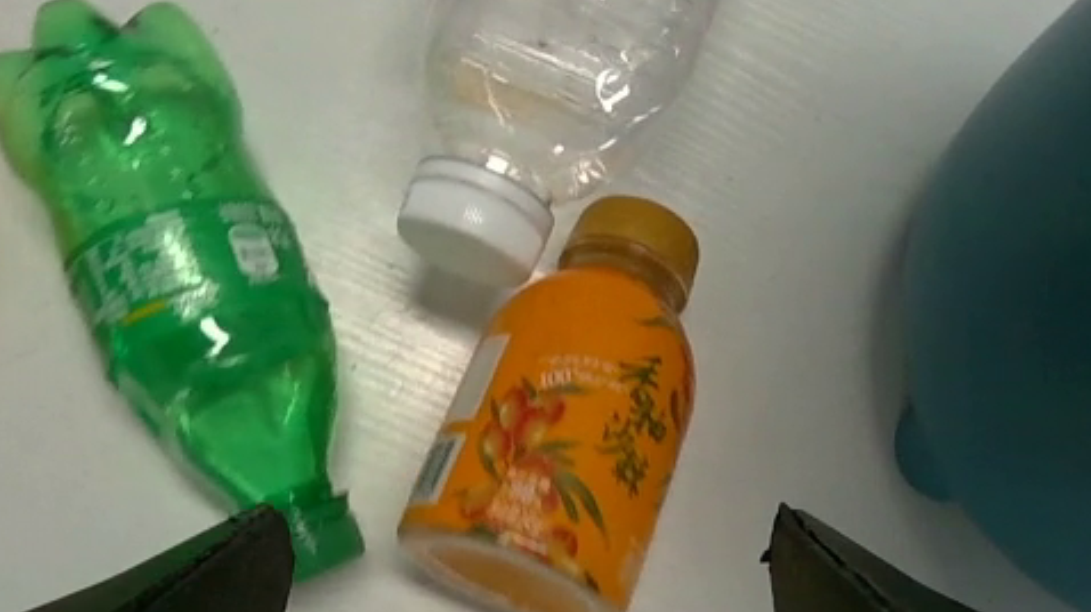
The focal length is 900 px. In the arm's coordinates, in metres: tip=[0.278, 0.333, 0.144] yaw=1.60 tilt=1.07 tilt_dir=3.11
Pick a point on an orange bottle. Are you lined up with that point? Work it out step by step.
Orange bottle: pixel (537, 496)
Where the gripper would land if lowered straight down: (510, 545)
Offset right in the image ≈ 0.005 m
Offset up in the image ≈ 0.011 m
Image right, in the arm's axes = (cos(yaw), sin(yaw)) = (cos(1.60), sin(1.60)) = (-0.029, 1.000)
Image up, in the arm's axes = (-sin(yaw), cos(yaw)) = (-1.000, -0.029)
Move = offset right × image right + offset up × image up = 0.005 × (-0.029, 1.000) + 0.011 × (-1.000, -0.029) = (-0.011, 0.005) m
New position = tip + move = (0.278, 0.333) + (-0.011, 0.005) = (0.267, 0.338) m
Length of the move = √((-0.011)² + 0.005²) = 0.012 m
Lined up (within 0.02 m)? 0.012 < 0.02, so yes
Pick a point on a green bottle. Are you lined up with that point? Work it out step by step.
Green bottle: pixel (117, 119)
Where the gripper would land if lowered straight down: (510, 545)
Offset right in the image ≈ -0.100 m
Offset up in the image ≈ 0.105 m
Image right, in the arm's axes = (cos(yaw), sin(yaw)) = (cos(1.60), sin(1.60)) = (-0.029, 1.000)
Image up, in the arm's axes = (-sin(yaw), cos(yaw)) = (-1.000, -0.029)
Move = offset right × image right + offset up × image up = -0.100 × (-0.029, 1.000) + 0.105 × (-1.000, -0.029) = (-0.102, -0.103) m
New position = tip + move = (0.278, 0.333) + (-0.102, -0.103) = (0.176, 0.230) m
Length of the move = √((-0.102)² + (-0.103)²) = 0.145 m
Lined up (within 0.02 m)? 0.145 ≥ 0.02, so no
